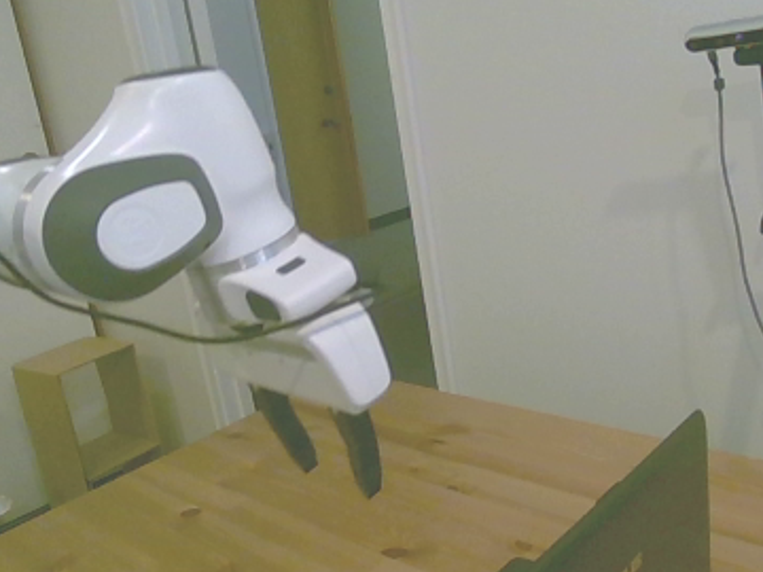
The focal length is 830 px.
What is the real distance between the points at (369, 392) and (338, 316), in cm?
5.9
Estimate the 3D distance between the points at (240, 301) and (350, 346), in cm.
8.4
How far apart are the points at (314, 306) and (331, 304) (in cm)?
1.5
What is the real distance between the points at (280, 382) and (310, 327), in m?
0.099
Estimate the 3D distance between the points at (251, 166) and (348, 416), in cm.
19.8
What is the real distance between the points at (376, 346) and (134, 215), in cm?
18.5
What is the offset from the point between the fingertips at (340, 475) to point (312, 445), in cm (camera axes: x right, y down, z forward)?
-2.8, -2.0, 2.6
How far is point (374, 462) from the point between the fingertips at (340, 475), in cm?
5.7
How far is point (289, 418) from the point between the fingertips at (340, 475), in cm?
6.5
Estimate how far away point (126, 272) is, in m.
0.506
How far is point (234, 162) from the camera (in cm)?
56.7
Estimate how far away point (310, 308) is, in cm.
56.7
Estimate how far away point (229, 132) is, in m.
0.565
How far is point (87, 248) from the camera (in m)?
0.494
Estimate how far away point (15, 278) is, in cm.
56.1
